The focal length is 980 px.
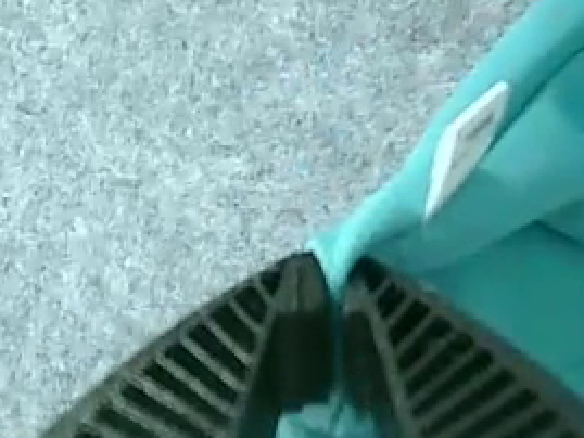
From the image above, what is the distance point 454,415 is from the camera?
0.101m

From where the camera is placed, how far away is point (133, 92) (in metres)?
0.277

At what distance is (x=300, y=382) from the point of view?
124 millimetres

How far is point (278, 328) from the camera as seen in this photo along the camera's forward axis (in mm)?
120

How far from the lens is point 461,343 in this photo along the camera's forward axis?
0.365 feet

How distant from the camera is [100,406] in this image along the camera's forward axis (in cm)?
10.5

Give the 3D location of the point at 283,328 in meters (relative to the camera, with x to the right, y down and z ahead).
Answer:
(-0.001, 0.013, 0.121)

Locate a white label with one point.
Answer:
[467, 146]

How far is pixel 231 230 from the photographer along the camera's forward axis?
0.830ft

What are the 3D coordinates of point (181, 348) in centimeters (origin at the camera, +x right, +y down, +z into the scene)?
(-1.2, 1.4, 11.5)

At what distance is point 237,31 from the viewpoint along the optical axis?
0.849 feet
